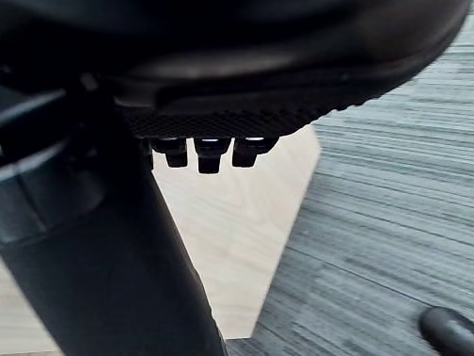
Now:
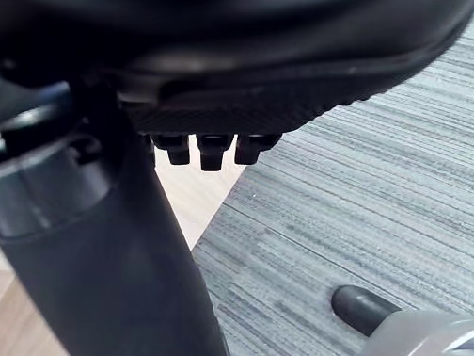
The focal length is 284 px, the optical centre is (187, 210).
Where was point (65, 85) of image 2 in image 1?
on the gripper
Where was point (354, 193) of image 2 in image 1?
[413, 218]
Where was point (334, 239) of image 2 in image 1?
[400, 269]
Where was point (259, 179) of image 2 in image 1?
[307, 215]
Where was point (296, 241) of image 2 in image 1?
[358, 274]
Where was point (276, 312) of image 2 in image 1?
[347, 352]
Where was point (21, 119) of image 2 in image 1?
moved
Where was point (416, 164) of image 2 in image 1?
out of view
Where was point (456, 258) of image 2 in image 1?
out of view
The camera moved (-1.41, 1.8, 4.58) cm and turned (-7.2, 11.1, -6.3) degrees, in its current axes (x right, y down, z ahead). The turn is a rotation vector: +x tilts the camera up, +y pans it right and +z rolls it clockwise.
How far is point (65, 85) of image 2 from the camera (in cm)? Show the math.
In image 1: it moves with the camera, so can't triangulate
Estimated depth ≈ 5.0 cm
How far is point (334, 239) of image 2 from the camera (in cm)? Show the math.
In image 1: (400, 269)
Lens distortion: small
With the camera's turn undone = (400, 269) rotated by (7.2, -11.1, 6.3) degrees = (316, 245)
Shift in x = 316 − 334 = -18 px
Pixels from centre = 316 − 187 = 129 px
Depth = (focal length × move right − pixels from centre × move ahead) / shift = (284 × (-1.41) − 129 × 4.58) / (-18) = (-400.44 − 590.82) / (-18) = -991.26 / (-18) = 55.1 cm
